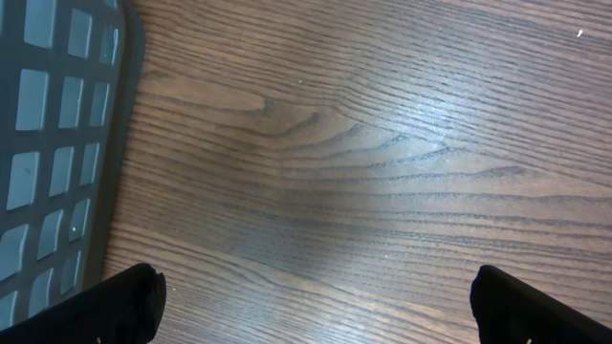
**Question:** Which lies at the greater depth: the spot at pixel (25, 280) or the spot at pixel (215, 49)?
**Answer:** The spot at pixel (215, 49)

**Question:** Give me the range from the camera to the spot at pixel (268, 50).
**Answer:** 21.9 cm

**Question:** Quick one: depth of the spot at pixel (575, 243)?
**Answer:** 21.8 cm

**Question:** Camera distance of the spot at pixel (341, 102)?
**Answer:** 22.0 cm

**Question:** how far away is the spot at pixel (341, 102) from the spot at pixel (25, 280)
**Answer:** 21.4 cm

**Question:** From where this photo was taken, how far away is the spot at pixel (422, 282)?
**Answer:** 23.2 cm

